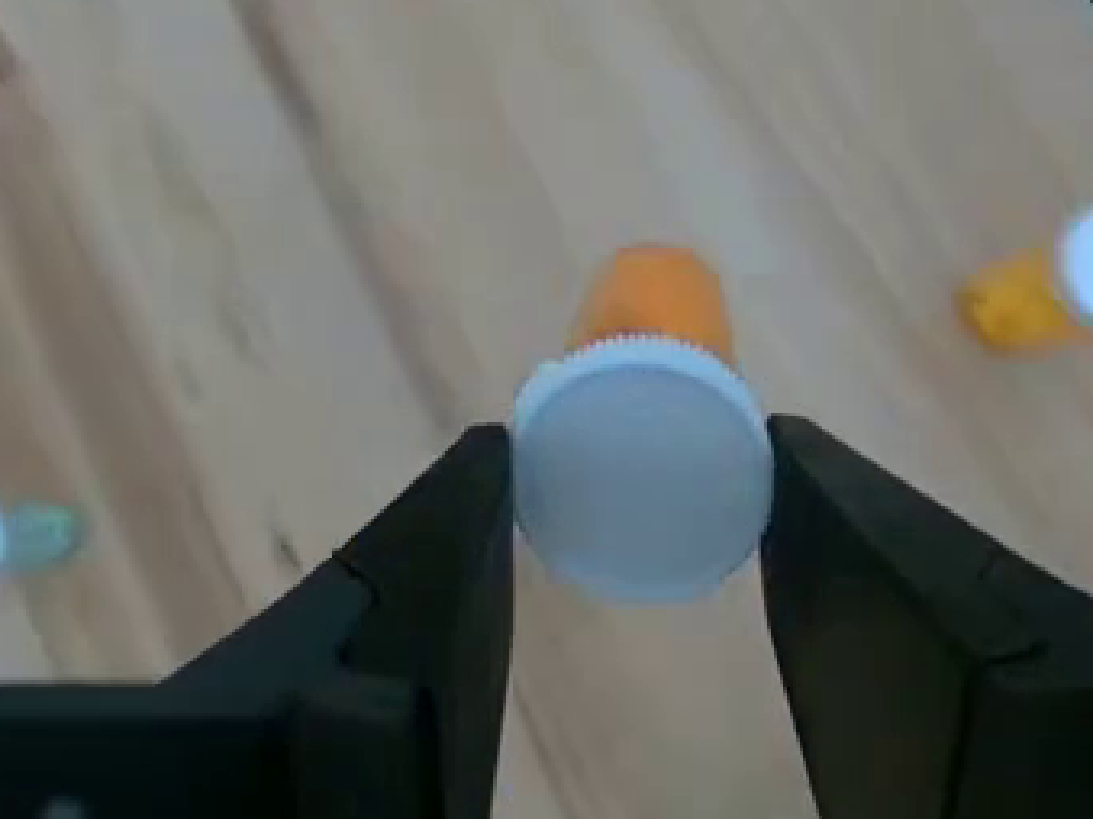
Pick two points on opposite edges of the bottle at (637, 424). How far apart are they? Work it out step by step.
Physical span ≈ 2.4 cm
Edges: (514, 429), (765, 419)
Apparent span = √((765 − 514)² + (429 − 419)²) = 251 px
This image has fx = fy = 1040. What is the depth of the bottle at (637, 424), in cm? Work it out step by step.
Depth = focal length × physical span ÷ apparent span = 1040 × 2.4 ÷ 251 = 9.9 cm
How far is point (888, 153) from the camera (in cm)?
26.8
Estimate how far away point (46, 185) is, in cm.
43.1
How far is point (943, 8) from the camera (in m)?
0.274
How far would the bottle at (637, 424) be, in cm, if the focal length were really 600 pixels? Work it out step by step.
Depth = focal length × physical span ÷ apparent span = 600 × 2.4 ÷ 251 = 5.7 cm
